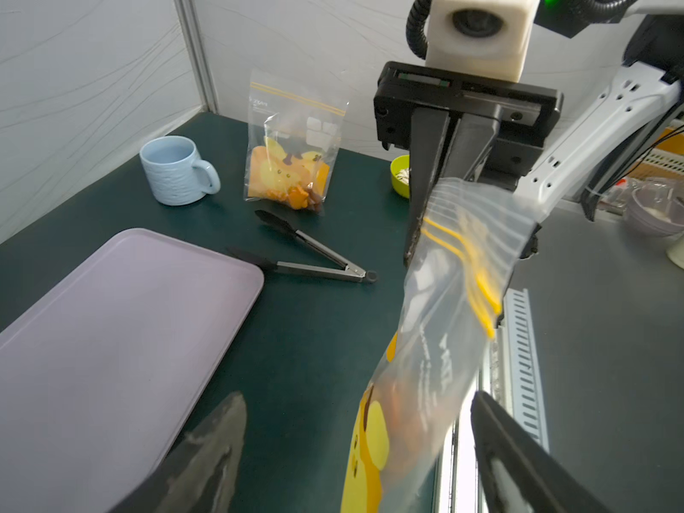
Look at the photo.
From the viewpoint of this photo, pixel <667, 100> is three hundred fifteen millimetres away.
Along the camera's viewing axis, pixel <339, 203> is six hundred six millimetres out.
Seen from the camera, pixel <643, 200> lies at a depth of five hundred ninety-one millimetres.
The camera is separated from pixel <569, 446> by three hundred fifty-three millimetres.
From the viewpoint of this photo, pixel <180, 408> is three hundred fifty-eight millimetres away.
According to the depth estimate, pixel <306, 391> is three hundred seventy-seven millimetres from the camera.
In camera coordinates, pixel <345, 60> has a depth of six hundred forty-four millimetres.
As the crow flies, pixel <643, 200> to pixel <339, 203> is six hundred sixty-six millimetres.
